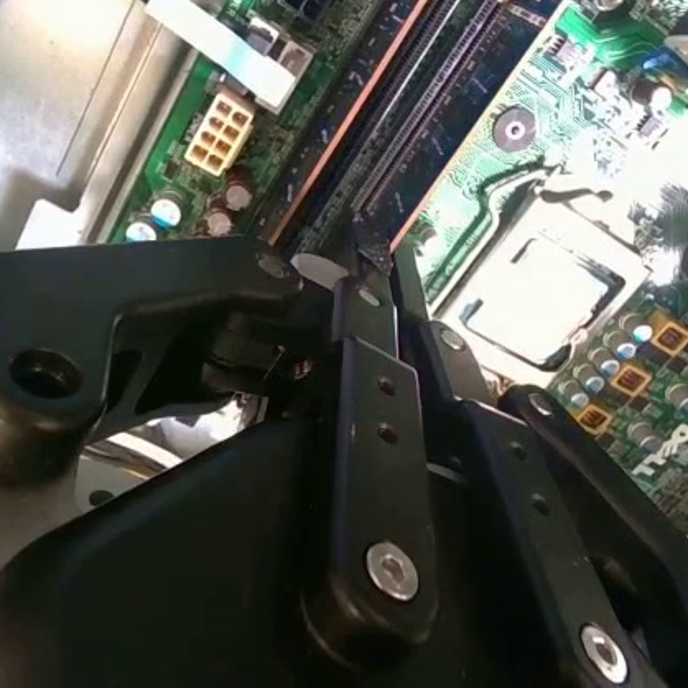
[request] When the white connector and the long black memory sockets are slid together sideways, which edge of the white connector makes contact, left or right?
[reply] right
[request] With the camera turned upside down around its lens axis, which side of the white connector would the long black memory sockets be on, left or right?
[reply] left
